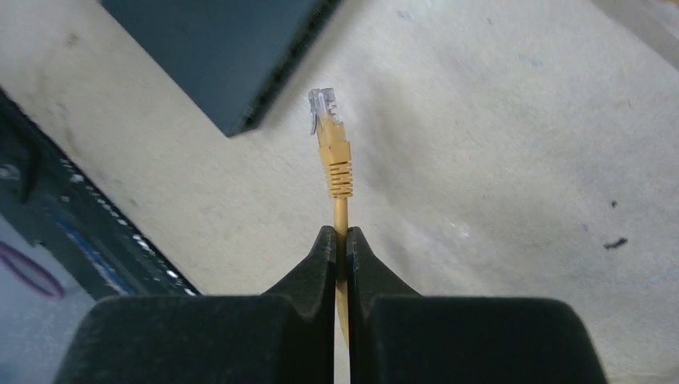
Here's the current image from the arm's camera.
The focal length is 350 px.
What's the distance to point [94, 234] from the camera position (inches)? Roughly 11.4 in
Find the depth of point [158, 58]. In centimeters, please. Roughly 17.2 cm
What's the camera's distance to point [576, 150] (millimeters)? Roughly 137 mm
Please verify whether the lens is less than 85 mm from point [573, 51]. No
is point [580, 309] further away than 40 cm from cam No
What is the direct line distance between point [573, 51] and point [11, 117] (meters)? Roughly 0.388 m
